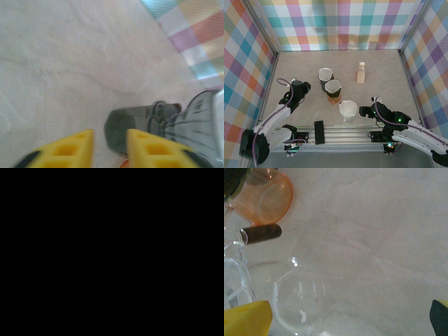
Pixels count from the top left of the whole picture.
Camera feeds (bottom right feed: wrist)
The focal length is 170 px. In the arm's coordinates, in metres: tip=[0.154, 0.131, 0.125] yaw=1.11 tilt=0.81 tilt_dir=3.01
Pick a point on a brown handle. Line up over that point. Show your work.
Brown handle: pixel (261, 234)
Spot straight below the gripper: (382, 301)
Error right in the picture ≈ -0.136 m
Error up in the picture ≈ 0.083 m
Picture right, in the arm's axes = (cos(yaw), sin(yaw)) = (cos(1.11), sin(1.11)) = (0.445, 0.896)
Picture up, in the arm's axes = (-sin(yaw), cos(yaw)) = (-0.896, 0.445)
Move = error right × picture right + error up × picture up = -0.136 × (0.445, 0.896) + 0.083 × (-0.896, 0.445) = (-0.135, -0.085) m
New position = tip + move = (0.154, 0.131) + (-0.135, -0.085) = (0.019, 0.046) m
Length of the move = √((-0.135)² + (-0.085)²) = 0.160 m
Already lined up (within 0.02 m)? 0.160 ≥ 0.02, so no
